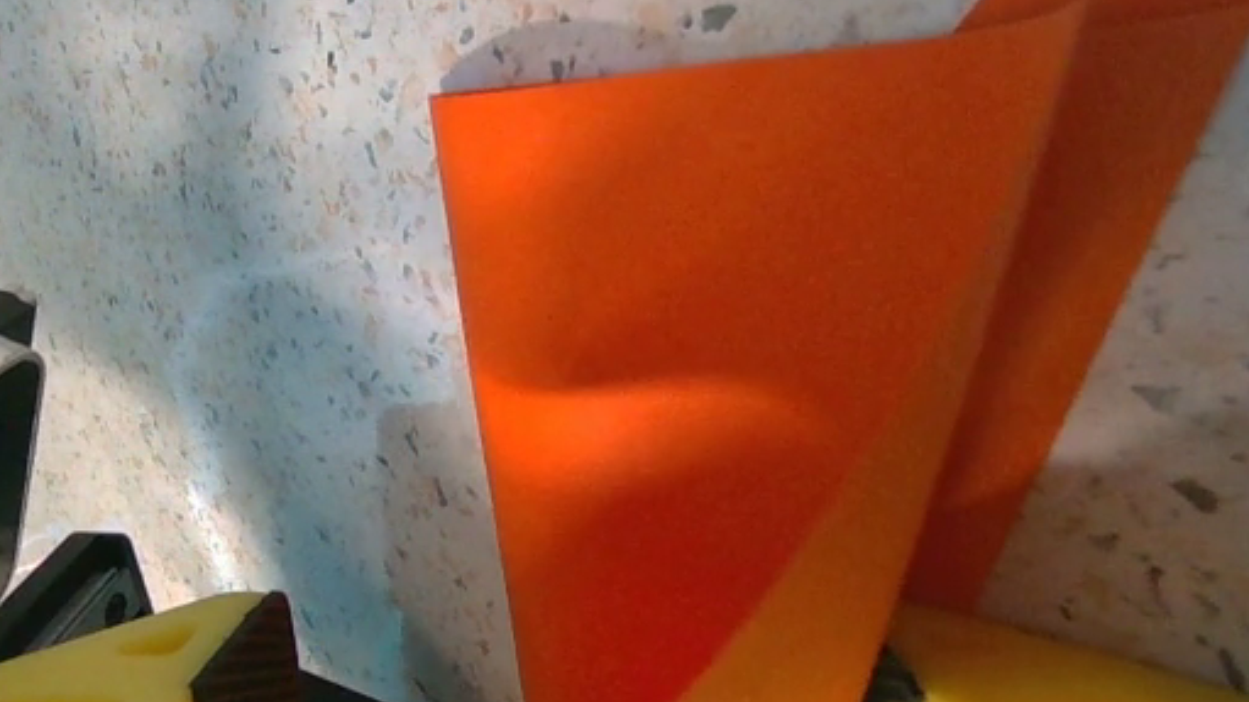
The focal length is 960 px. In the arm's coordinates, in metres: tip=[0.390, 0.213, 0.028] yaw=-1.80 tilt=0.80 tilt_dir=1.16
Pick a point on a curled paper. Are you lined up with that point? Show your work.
Curled paper: pixel (732, 375)
Going straight down, the gripper lands at: (664, 564)
Error right in the picture ≈ 0.007 m
Error up in the picture ≈ 0.025 m
Picture right, in the arm's axes = (cos(yaw), sin(yaw)) = (cos(-1.80), sin(-1.80)) = (-0.227, -0.974)
Picture up, in the arm's axes = (-sin(yaw), cos(yaw)) = (0.974, -0.227)
Move = error right × picture right + error up × picture up = 0.007 × (-0.227, -0.974) + 0.025 × (0.974, -0.227) = (0.023, -0.012) m
Target = tip + move = (0.390, 0.213) + (0.023, -0.012) = (0.413, 0.201) m
Length of the move = √(0.023² + (-0.012)²) = 0.026 m
Lined up (within 0.02 m)? 0.026 ≥ 0.02, so no
